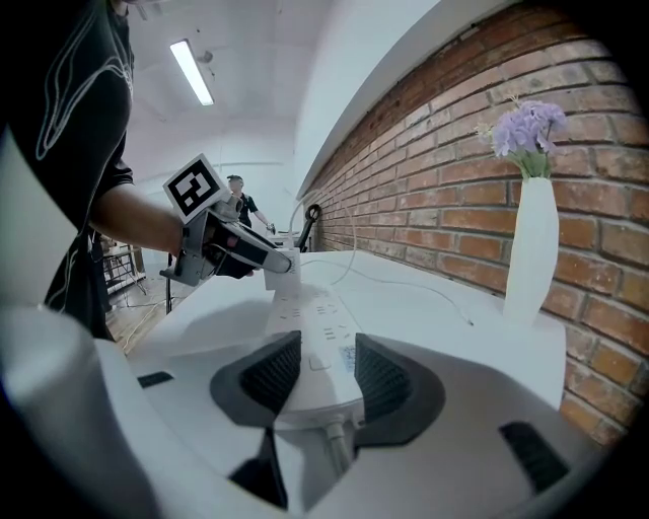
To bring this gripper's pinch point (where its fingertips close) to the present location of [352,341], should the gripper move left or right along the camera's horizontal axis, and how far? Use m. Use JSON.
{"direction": "right", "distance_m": 0.031}

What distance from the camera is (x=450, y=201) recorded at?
316 mm

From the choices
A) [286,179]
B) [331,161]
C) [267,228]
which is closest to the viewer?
[331,161]

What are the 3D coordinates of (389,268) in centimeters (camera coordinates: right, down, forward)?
(20.5, 2.9, 46.6)

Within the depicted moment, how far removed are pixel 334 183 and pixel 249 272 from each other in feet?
3.65

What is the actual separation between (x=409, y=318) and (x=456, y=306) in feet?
0.36

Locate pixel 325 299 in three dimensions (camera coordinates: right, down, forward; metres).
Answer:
(-0.001, 0.052, 0.193)

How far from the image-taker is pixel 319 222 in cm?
162.4

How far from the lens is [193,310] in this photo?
19.1cm

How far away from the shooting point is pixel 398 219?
52.2 cm

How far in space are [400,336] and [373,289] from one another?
0.15 metres

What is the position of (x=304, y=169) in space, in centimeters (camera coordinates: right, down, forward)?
(-23.6, -100.3, 156.6)

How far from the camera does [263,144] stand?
2421 millimetres

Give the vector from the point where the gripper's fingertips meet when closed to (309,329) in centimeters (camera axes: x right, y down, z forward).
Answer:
(-0.9, 1.6, 3.4)

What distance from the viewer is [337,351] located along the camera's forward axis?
0.12m

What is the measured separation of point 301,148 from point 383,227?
71.33 inches

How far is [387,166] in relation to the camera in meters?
0.54

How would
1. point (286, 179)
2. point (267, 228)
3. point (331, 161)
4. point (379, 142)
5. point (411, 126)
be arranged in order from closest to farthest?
point (411, 126) → point (379, 142) → point (331, 161) → point (267, 228) → point (286, 179)

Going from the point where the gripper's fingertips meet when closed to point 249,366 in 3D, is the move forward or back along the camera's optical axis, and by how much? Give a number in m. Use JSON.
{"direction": "back", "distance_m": 0.045}

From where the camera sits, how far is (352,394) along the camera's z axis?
0.296ft

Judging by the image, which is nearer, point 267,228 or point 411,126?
point 411,126

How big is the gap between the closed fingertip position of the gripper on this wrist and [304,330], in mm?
39

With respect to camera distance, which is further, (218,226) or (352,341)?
(218,226)

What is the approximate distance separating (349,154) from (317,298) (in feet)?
3.18

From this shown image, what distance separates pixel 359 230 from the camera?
31.83 inches

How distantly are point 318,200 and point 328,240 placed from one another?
0.55 meters

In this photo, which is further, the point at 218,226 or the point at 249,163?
the point at 249,163
